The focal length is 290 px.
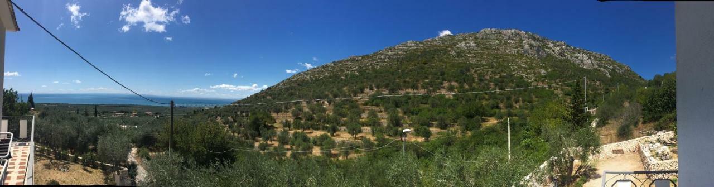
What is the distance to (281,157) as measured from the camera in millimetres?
19328

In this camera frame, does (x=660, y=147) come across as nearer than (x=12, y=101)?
Yes

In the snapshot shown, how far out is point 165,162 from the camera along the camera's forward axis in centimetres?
1281

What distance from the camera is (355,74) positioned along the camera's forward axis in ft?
117

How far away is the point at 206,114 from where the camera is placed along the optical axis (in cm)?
2731

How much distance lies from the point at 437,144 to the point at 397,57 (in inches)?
881

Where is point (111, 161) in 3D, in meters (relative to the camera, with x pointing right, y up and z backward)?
(-14.84, -4.11, -17.64)

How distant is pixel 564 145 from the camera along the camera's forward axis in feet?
36.3

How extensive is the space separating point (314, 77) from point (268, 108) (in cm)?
835

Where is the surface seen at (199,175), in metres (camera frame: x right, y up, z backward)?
(-6.63, -3.46, -12.34)

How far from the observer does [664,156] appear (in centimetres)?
1038

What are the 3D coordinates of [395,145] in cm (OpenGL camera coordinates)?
(266, -362, -2036)

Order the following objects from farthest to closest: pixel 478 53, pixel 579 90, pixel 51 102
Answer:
pixel 478 53, pixel 51 102, pixel 579 90

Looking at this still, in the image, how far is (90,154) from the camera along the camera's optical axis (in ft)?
59.3

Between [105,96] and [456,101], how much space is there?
31537 mm

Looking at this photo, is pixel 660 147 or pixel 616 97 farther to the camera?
pixel 616 97

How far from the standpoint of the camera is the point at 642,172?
369 cm

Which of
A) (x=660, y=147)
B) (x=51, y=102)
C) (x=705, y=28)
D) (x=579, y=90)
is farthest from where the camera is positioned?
(x=51, y=102)

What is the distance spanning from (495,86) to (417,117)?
10657 millimetres

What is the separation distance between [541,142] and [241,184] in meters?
15.0

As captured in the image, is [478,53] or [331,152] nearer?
[331,152]

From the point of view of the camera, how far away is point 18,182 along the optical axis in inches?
272

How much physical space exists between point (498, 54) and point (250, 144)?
3159 cm
